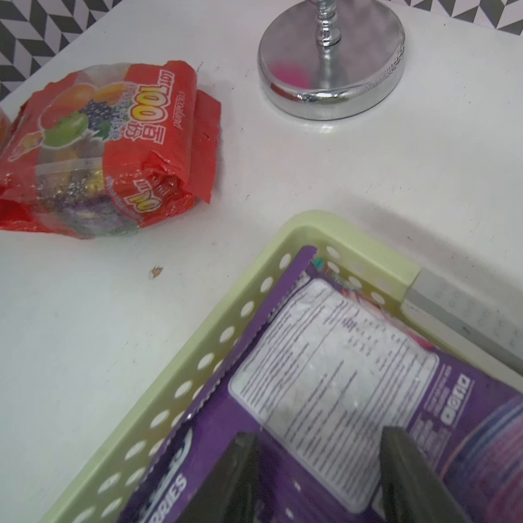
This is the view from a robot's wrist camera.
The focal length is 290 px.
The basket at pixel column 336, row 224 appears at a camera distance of 15 centimetres.
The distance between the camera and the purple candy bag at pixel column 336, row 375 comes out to 12 centimetres.
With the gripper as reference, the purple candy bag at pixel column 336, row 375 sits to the right.
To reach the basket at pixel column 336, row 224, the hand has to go right.
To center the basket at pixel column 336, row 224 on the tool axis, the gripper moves 2 centimetres to the right and 4 centimetres up.
